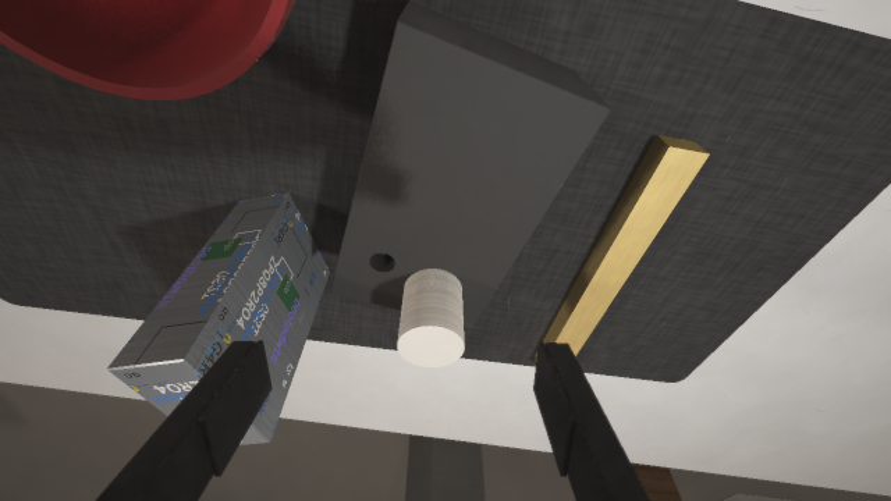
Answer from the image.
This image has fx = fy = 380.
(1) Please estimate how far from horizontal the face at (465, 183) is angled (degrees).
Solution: 0
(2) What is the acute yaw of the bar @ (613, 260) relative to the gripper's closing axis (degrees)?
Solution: 80
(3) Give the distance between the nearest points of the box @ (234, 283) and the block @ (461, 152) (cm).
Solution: 2.9
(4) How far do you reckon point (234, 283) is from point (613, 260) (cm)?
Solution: 25.4
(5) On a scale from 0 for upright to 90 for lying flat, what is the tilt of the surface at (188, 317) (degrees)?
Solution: 0
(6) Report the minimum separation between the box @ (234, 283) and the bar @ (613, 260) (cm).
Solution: 20.7
